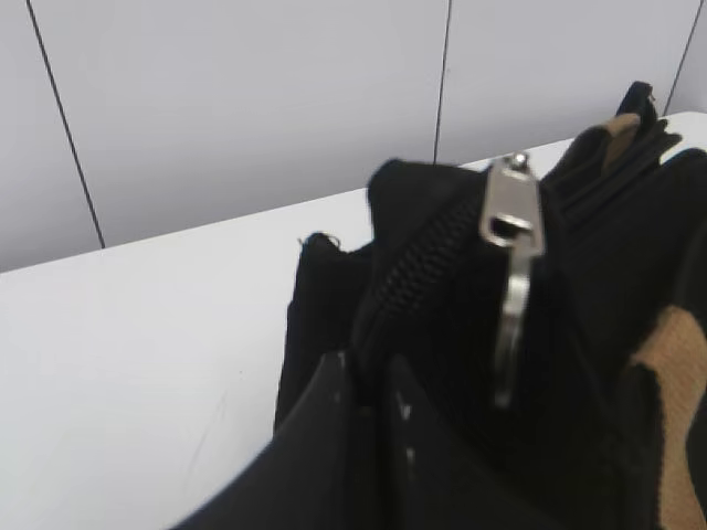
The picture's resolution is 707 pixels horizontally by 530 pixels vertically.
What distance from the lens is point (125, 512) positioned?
28.3 cm

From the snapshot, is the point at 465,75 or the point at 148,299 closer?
the point at 148,299

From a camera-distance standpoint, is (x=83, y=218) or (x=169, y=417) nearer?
(x=169, y=417)

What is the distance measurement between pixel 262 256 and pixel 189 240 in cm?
7.5

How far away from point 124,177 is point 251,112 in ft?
0.447

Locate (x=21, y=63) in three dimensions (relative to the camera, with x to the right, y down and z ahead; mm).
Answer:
(-268, -149, 437)

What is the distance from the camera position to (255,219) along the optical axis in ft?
1.726

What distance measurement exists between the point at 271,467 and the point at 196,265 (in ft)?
1.366

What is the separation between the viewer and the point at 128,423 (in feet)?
1.092

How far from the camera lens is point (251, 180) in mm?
578

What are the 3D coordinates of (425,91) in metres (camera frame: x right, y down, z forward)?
(0.078, -0.179, 0.612)

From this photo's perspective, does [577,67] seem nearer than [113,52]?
No

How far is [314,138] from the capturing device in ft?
1.915

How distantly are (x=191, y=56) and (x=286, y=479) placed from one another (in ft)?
1.598

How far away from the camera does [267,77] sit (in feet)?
1.733

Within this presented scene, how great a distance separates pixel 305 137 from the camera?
579mm

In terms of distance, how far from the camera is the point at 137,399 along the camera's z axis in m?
0.349
